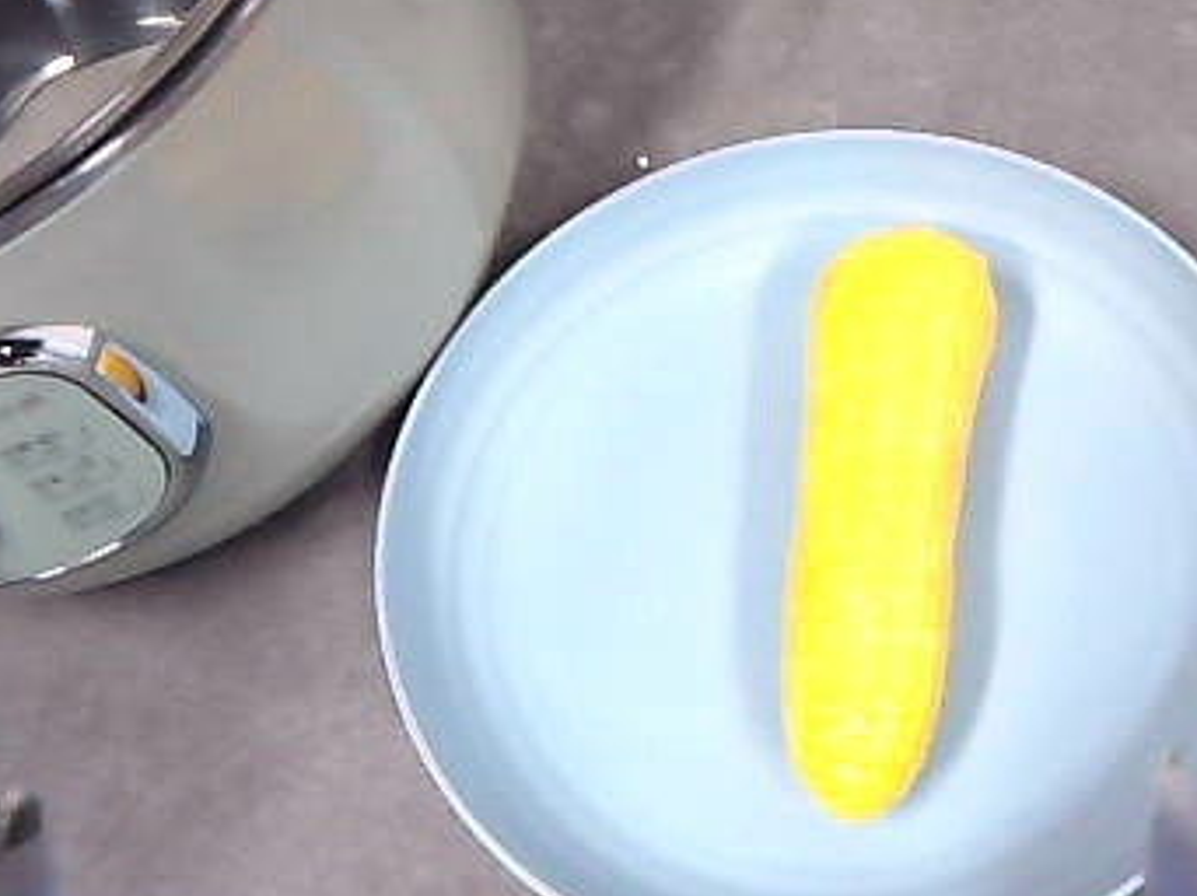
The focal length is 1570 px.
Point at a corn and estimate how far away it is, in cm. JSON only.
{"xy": [890, 516], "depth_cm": 32.3}
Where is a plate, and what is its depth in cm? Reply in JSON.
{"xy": [586, 579], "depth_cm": 36.9}
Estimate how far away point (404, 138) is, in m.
0.335
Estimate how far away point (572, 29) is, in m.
0.443
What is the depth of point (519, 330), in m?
0.384
